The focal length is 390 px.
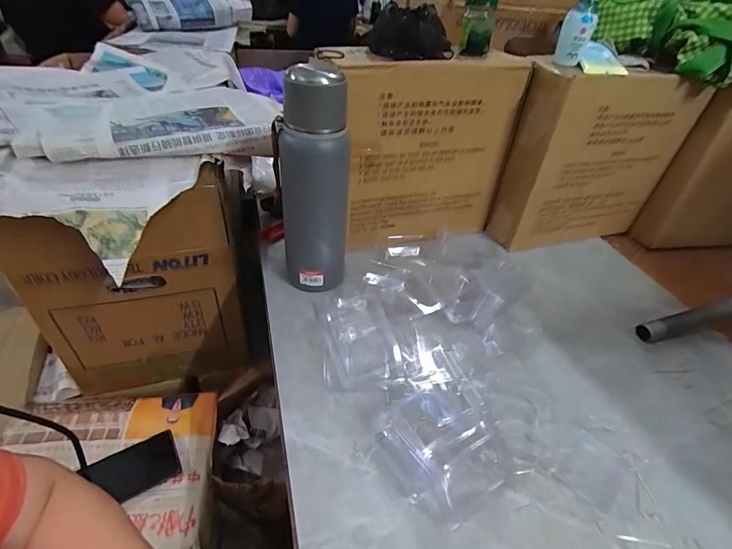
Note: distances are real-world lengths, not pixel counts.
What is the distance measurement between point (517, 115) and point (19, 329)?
2.07 m

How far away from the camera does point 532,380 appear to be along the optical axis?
45.2 centimetres

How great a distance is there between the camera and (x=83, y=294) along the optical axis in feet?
2.05

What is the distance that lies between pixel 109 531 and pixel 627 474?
464 millimetres

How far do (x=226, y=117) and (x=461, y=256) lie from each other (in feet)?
1.35

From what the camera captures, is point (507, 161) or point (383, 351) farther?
point (507, 161)

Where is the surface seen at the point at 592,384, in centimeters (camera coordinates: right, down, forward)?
(26.5, 13.0, 45.7)

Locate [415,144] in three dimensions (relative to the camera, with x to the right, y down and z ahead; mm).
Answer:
(71, -184, 553)

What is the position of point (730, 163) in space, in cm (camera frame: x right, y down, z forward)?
(59.0, -18.0, 63.0)

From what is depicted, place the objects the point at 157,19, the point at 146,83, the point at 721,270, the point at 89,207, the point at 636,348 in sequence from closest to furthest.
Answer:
the point at 89,207 < the point at 636,348 < the point at 721,270 < the point at 146,83 < the point at 157,19

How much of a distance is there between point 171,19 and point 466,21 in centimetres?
114.0

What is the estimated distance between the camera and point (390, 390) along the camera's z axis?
42.7 cm

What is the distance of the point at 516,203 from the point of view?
0.63 metres

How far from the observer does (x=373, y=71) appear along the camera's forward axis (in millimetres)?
471

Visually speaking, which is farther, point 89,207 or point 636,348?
point 636,348

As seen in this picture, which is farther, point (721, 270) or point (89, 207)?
point (721, 270)

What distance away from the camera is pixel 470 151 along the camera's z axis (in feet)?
1.95

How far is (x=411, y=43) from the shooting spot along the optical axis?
20.17 inches

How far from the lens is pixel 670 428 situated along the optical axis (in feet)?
1.39

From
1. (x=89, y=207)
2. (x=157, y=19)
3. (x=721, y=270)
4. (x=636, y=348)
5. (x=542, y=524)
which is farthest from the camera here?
(x=157, y=19)

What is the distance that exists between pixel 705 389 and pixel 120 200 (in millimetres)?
735

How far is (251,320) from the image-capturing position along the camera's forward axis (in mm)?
744

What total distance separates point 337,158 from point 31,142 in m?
0.36
